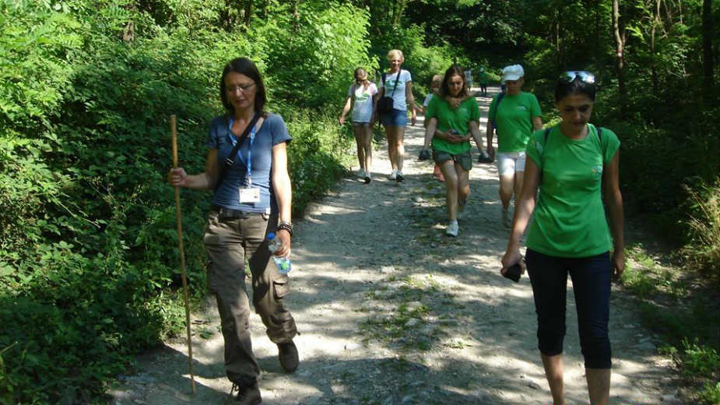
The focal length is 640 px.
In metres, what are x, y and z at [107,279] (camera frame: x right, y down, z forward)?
(-2.08, 0.64, 5.30)

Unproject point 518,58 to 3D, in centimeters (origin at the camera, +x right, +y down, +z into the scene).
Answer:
(1258, -1144, 5088)

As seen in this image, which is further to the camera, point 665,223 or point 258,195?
point 665,223

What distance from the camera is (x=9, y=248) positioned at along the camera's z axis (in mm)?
5574

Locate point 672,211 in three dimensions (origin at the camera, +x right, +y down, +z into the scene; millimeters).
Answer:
(4097, 118, 8430)

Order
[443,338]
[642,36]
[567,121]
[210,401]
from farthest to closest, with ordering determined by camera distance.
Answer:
[642,36], [443,338], [210,401], [567,121]

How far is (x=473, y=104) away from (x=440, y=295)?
3007 mm

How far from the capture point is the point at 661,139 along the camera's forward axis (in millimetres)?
10492

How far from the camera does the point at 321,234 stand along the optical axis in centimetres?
875

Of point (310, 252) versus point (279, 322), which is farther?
point (310, 252)

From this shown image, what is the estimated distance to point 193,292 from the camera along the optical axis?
6109 millimetres

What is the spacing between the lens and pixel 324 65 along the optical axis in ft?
50.3

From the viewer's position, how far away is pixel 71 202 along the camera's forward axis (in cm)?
606

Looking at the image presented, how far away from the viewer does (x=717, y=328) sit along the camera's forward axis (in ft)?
18.4

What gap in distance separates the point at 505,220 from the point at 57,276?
19.0 ft

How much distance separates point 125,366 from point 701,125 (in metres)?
9.02

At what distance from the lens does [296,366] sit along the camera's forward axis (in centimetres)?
495

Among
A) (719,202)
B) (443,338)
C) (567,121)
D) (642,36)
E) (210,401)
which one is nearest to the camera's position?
(567,121)

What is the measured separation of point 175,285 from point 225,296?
2.21m

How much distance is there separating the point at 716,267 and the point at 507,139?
272cm

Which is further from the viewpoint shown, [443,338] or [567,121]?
[443,338]

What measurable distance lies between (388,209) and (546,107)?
15.2 metres

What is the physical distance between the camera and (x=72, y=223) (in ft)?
19.6
